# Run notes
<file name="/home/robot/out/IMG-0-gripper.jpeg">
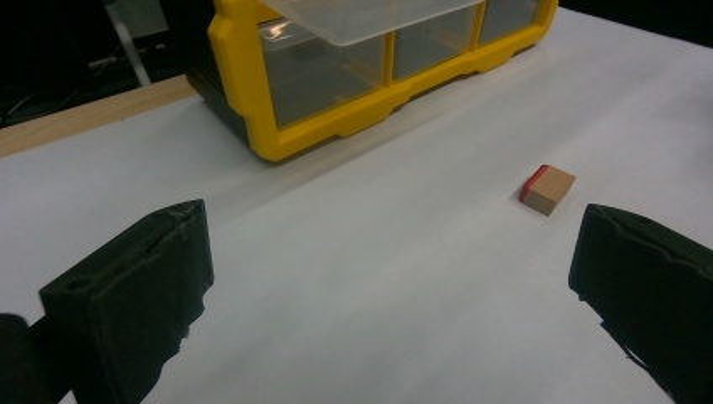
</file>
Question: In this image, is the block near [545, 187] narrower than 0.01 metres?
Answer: no

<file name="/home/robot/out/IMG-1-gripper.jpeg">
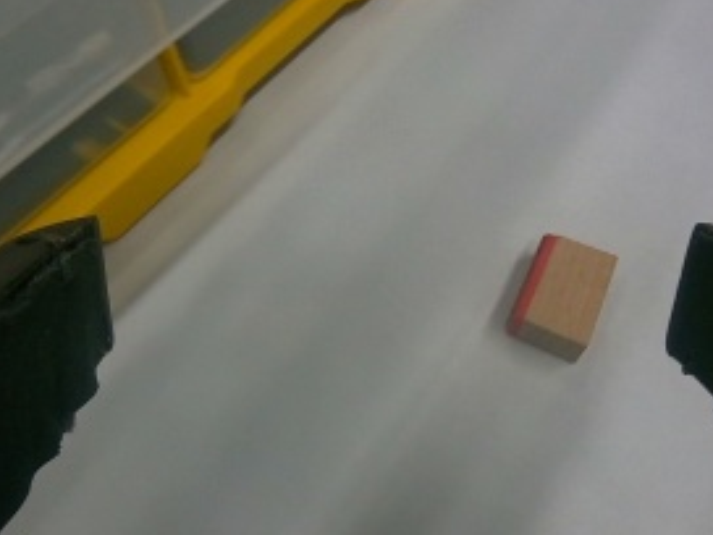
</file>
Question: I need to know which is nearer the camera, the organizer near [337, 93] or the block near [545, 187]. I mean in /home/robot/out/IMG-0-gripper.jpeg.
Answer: block

